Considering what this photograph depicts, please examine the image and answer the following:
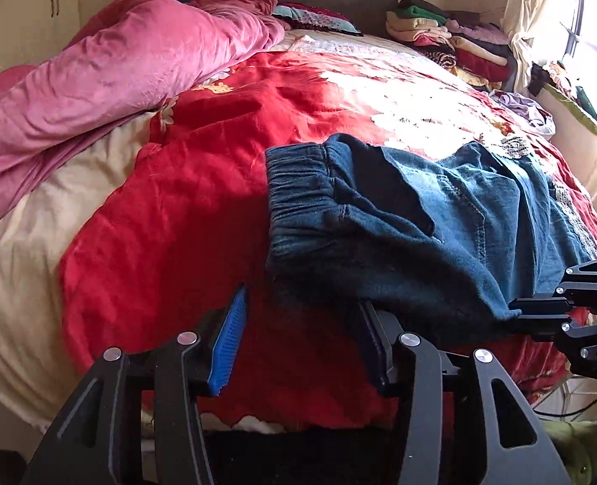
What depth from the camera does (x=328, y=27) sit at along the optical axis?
1194mm

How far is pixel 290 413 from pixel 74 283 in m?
0.162

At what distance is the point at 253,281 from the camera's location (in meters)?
0.159

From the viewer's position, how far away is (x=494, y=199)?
0.194 m

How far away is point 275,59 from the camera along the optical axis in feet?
1.752

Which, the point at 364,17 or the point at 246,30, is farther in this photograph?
the point at 364,17

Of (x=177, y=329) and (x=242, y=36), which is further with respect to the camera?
(x=242, y=36)

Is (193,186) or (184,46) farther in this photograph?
(184,46)

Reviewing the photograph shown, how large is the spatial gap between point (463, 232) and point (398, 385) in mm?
166

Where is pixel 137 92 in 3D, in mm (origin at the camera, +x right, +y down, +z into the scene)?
(-224, -204, 263)

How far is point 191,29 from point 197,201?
34.1 centimetres

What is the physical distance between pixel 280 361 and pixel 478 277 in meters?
0.117

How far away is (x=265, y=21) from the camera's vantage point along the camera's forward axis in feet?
2.769

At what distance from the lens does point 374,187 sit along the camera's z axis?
148mm

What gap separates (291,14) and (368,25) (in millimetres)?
703

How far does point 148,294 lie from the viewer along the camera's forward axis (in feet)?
0.470

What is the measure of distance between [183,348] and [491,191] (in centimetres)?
27.2

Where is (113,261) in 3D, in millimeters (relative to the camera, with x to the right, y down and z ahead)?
(-129, 15, 148)

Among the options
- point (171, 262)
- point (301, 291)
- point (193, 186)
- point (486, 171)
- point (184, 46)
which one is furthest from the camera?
point (184, 46)

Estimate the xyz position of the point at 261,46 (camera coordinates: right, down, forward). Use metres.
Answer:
(-0.113, -0.595, 0.622)

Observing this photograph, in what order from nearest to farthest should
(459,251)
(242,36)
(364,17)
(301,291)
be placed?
(459,251) → (301,291) → (242,36) → (364,17)

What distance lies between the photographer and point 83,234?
0.495 feet

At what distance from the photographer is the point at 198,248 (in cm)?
16.8
